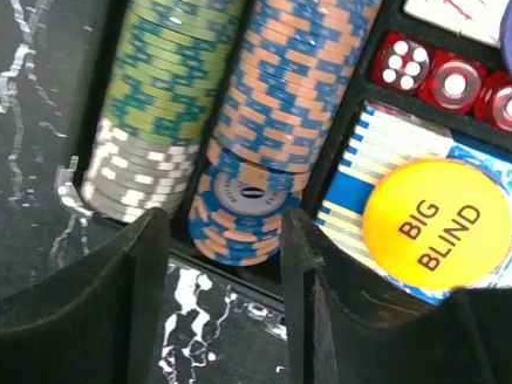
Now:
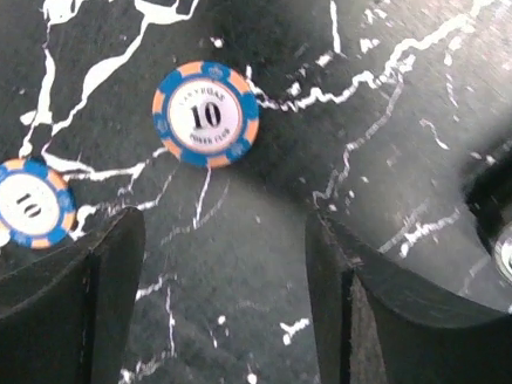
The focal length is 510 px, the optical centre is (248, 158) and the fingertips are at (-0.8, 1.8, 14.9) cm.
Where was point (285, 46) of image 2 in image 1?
out of view
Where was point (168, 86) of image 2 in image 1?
out of view
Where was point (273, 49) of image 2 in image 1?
out of view
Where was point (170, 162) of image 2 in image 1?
out of view
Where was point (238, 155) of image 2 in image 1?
out of view
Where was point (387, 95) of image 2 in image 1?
[14, 114]
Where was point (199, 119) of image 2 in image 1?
out of view
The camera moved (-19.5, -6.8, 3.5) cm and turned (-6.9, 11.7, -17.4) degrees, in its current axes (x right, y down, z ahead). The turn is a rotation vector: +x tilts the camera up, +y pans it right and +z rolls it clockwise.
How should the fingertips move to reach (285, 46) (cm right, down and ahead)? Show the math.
In image 1: out of view, so can't triangulate
Depth by eye ≈ 17.8 cm
Right of the camera = (x - centre x) · depth / focal length = (285 - 248) · 17.8 / 510 = 1.3 cm
Down from the camera = (y - centre y) · depth / focal length = (46 - 158) · 17.8 / 510 = -3.9 cm
From the fingertips = (right, down, depth) - fingertips = (1.3, -3.9, 17.8) - (-0.8, 1.8, 14.9) = (2.1, -5.7, 2.9) cm
Between the fingers? no
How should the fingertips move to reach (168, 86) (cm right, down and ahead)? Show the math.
In image 1: out of view, so can't triangulate
Depth by eye ≈ 18.7 cm
Right of the camera = (x - centre x) · depth / focal length = (168 - 248) · 18.7 / 510 = -2.9 cm
Down from the camera = (y - centre y) · depth / focal length = (86 - 158) · 18.7 / 510 = -2.6 cm
From the fingertips = (right, down, depth) - fingertips = (-2.9, -2.6, 18.7) - (-0.8, 1.8, 14.9) = (-2.1, -4.4, 3.8) cm
Between the fingers? no
